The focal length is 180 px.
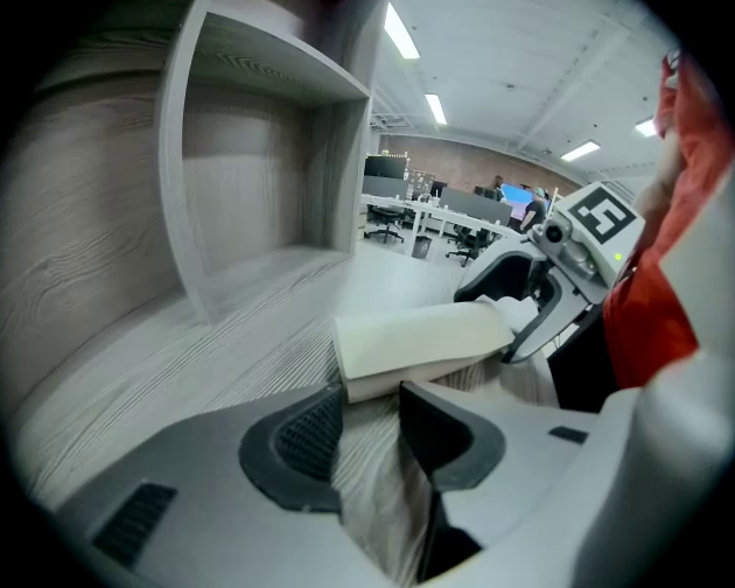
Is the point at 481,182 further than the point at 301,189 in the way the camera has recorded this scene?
Yes

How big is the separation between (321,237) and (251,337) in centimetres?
25.4

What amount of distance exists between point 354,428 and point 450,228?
3.777m

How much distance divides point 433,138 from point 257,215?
458.2 cm

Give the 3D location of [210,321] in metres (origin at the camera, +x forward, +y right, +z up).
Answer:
(0.134, -0.150, -0.026)

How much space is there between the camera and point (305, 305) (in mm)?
184

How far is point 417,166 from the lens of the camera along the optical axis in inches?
134.79

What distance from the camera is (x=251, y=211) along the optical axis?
24.2cm

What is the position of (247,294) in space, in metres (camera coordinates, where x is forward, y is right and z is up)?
(0.184, -0.141, -0.001)

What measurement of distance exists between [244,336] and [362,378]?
0.362 ft

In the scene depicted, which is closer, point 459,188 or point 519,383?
point 519,383

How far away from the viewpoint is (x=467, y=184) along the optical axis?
3176 millimetres

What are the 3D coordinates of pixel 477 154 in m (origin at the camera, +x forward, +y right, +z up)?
(2.780, 2.337, 2.967)

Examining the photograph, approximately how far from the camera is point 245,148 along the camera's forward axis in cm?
18.6

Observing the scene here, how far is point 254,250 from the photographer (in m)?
0.274

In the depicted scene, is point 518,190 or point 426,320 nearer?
point 426,320

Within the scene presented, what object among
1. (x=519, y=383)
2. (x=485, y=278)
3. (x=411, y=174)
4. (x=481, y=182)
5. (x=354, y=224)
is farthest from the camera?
(x=481, y=182)

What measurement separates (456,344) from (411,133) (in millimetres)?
4786

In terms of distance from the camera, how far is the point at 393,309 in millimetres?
196

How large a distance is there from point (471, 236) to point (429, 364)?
283.4 cm

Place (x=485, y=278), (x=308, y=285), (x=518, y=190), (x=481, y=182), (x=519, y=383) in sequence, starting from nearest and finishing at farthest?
1. (x=519, y=383)
2. (x=485, y=278)
3. (x=308, y=285)
4. (x=518, y=190)
5. (x=481, y=182)

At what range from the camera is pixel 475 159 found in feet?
9.343

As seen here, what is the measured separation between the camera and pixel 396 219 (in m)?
2.727
